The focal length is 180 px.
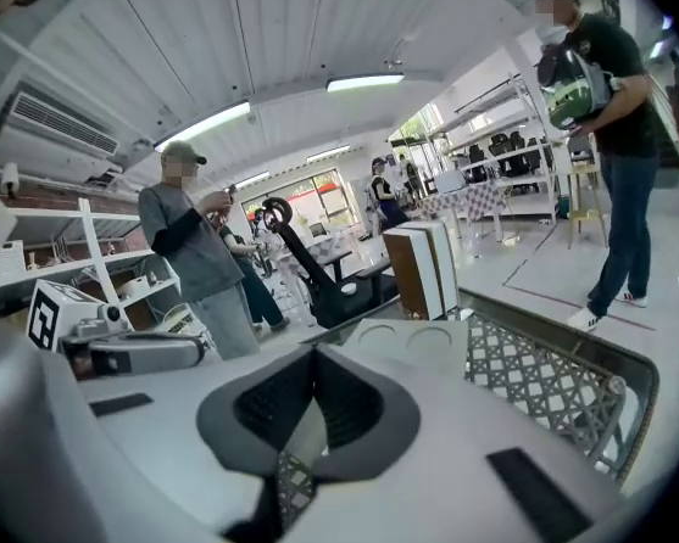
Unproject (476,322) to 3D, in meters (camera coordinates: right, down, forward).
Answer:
(0.313, 0.119, 0.374)

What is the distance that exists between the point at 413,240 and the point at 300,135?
401.6cm

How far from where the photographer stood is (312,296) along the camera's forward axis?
1062mm

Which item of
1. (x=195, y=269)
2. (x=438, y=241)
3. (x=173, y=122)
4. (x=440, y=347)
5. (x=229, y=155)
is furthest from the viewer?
(x=229, y=155)

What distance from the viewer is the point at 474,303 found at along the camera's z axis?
0.42 meters

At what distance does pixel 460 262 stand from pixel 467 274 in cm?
32.6

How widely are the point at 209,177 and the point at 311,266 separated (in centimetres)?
404.5

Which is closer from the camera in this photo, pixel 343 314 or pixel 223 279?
pixel 223 279

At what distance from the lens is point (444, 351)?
11.21 inches

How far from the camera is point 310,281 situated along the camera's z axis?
1.06m

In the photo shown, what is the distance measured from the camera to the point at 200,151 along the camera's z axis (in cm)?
217.0

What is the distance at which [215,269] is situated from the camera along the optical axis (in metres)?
0.73

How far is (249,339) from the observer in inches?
32.69

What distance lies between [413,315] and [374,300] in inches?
19.01

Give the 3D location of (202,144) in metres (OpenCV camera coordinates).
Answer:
(-2.133, -2.000, 2.034)

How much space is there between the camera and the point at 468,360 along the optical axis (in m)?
0.30

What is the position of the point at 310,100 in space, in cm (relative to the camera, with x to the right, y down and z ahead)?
(-39.2, -264.7, 213.6)

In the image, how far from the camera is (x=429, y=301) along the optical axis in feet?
1.32

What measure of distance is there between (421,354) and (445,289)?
0.602 feet

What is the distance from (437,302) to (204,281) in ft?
2.88

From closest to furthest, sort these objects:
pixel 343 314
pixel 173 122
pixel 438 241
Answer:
1. pixel 438 241
2. pixel 343 314
3. pixel 173 122

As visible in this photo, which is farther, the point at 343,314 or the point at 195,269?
the point at 343,314

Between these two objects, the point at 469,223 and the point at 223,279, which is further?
the point at 469,223
